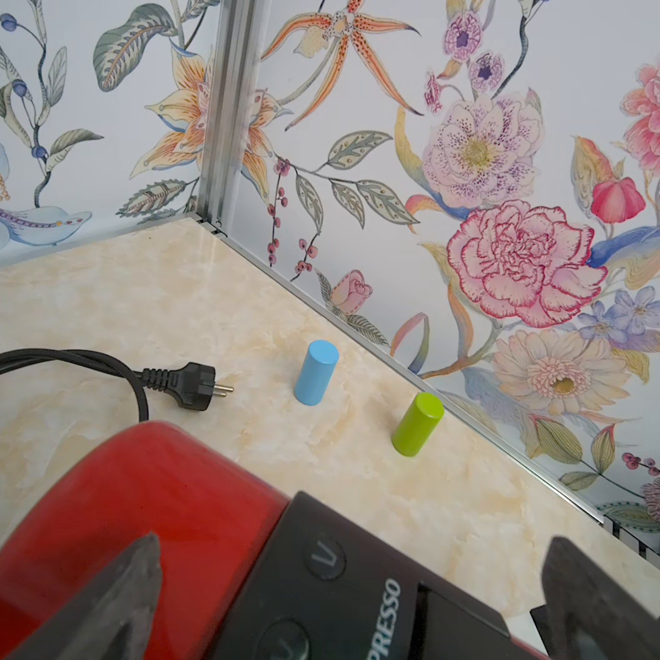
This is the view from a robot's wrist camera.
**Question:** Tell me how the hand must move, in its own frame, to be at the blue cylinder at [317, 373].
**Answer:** left 3.4 cm, down 12.6 cm, forward 26.7 cm

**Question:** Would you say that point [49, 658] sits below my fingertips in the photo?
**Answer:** yes

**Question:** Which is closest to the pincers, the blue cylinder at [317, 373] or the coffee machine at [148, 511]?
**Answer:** the coffee machine

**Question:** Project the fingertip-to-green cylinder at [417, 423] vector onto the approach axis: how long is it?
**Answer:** about 24.8 cm

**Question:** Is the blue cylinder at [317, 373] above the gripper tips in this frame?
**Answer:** yes

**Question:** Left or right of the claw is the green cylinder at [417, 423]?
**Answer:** right

